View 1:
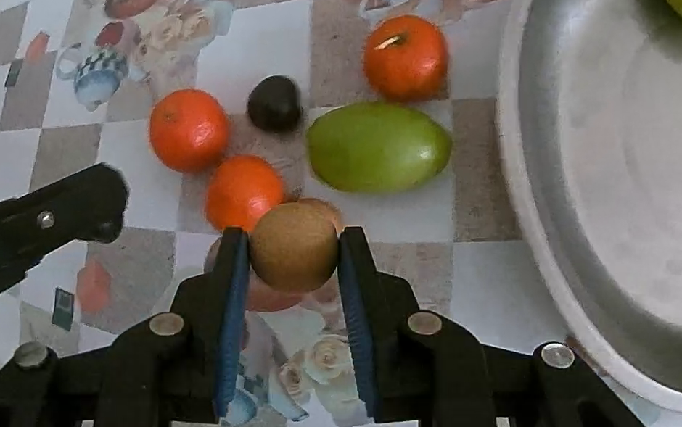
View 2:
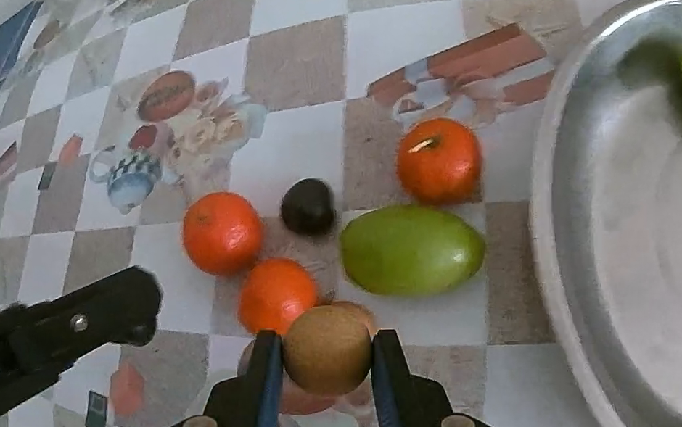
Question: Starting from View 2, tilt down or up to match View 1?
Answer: Down

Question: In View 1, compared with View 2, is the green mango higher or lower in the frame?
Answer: Higher

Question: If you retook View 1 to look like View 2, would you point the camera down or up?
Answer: Up

